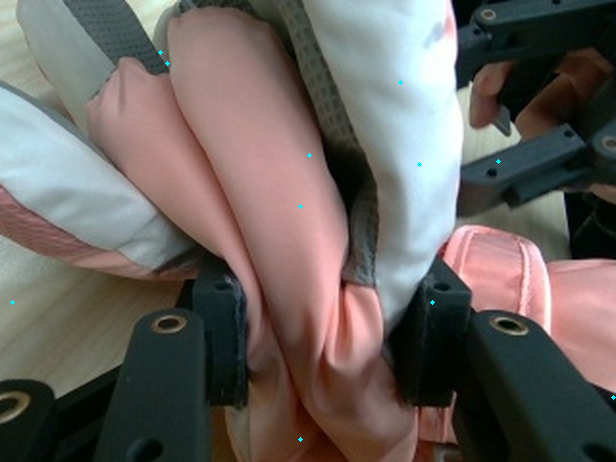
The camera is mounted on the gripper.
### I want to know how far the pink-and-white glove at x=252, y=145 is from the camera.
I'd estimate 7.4 cm.

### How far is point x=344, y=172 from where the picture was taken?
That's 8.1 cm.

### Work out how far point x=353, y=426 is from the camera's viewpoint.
Somewhere near 8.3 cm.

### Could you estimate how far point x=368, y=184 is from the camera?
Roughly 7.8 cm from the viewpoint.

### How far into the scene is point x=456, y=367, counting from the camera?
Roughly 8.0 cm from the viewpoint.

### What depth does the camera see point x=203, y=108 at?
The camera is 7.3 cm from point x=203, y=108.

